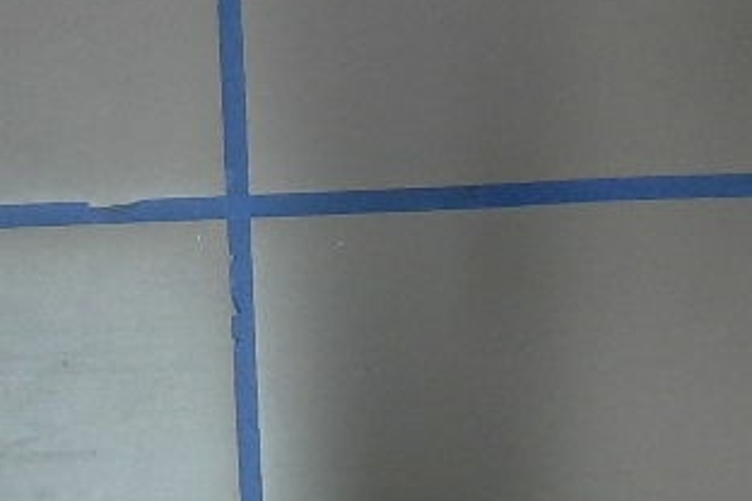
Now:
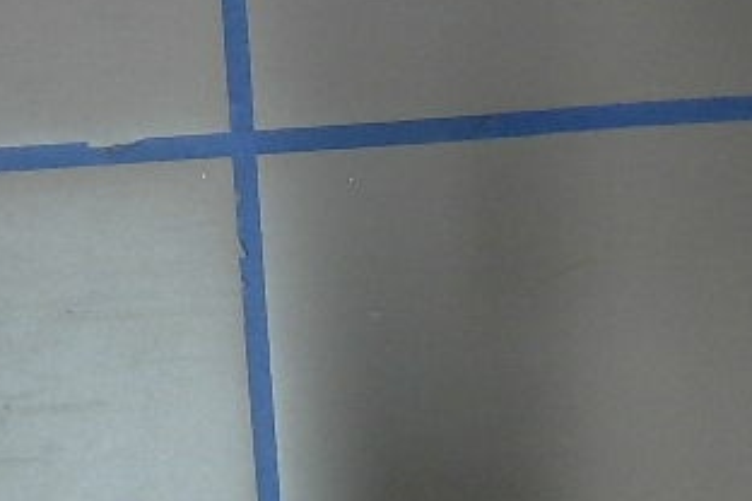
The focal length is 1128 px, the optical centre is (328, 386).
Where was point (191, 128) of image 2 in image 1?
[188, 191]
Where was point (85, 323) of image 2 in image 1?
[80, 375]
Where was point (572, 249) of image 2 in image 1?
[552, 315]
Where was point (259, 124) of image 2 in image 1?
[253, 188]
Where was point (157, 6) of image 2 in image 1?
[159, 73]
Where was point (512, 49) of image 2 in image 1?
[498, 124]
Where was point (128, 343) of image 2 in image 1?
[122, 395]
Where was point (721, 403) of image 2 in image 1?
[692, 466]
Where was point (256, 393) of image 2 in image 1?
[244, 446]
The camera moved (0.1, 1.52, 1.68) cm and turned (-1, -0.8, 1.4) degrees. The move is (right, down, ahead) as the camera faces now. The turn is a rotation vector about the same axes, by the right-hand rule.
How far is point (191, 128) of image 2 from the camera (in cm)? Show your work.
Match in image 1: (188, 191)
Lens distortion: small
With the camera's turn undone = (188, 191) rotated by (1, 0.8, -1.4) degrees = (199, 174)
Parallax in y = 174 − 128 = 46 px
Pixels from centre = 174 − 386 = -212 px
Depth = (focal length × move down − pixels from centre × move ahead) / parallax = (1128 × 1.52 − (-212) × 1.68) / 46 = (1714.56 − (-356.16)) / 46 = 2070.72 / 46 = 45.0 cm
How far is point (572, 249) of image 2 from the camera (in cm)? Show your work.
Match in image 1: (552, 315)
Lens distortion: small
With the camera's turn undone = (552, 315) rotated by (1, 0.8, -1.4) degrees = (567, 289)
Parallax in y = 289 − 249 = 40 px
Pixels from centre = 289 − 386 = -97 px
Depth = (focal length × move down − pixels from centre × move ahead) / parallax = (1128 × 1.52 − (-97) × 1.68) / 40 = (1714.56 − (-162.96)) / 40 = 1877.52 / 40 = 46.9 cm
